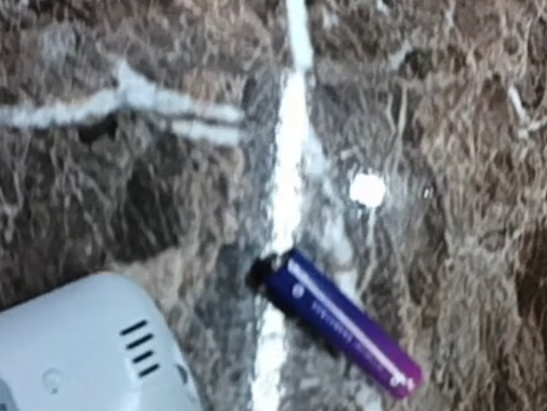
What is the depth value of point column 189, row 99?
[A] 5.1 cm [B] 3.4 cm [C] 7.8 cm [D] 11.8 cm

D

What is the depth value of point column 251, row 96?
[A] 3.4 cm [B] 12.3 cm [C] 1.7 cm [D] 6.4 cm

B

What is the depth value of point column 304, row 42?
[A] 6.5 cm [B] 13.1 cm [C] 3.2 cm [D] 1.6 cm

B

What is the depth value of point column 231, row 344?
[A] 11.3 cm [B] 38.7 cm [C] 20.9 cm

A

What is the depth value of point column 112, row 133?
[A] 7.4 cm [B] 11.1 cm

B

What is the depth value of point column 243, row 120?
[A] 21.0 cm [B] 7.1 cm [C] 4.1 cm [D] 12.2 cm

D

